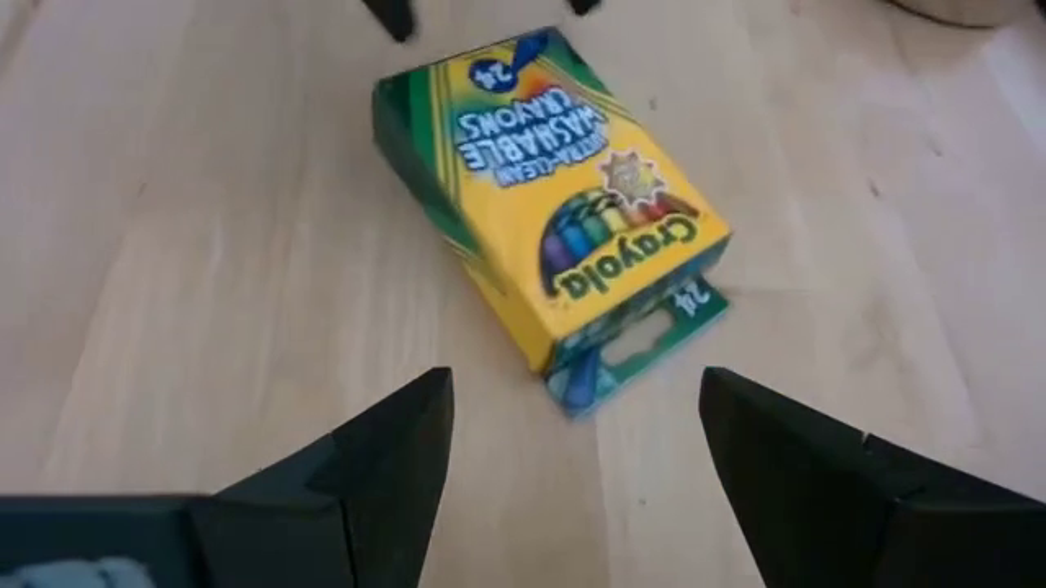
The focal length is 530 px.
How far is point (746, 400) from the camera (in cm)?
8.8
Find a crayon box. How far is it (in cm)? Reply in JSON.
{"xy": [582, 229], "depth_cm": 15.0}
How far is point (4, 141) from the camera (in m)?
0.16
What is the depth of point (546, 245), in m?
0.14
